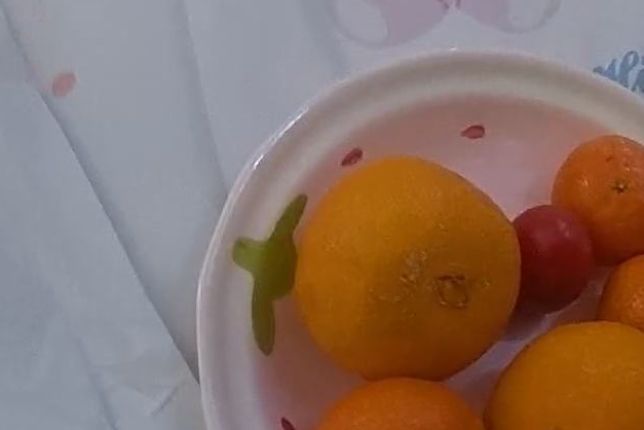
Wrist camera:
- If the small dark round fruit located at [554, 242] marks the destination, how far should the large orange located at [406, 255] travel left/right, up/down and forward/back as the camera sees it?
- 4.9 cm right, 0.6 cm up, 2.6 cm forward
- Is the large orange located at [406, 255] more than 3.4 cm in width? (yes/no)
- yes
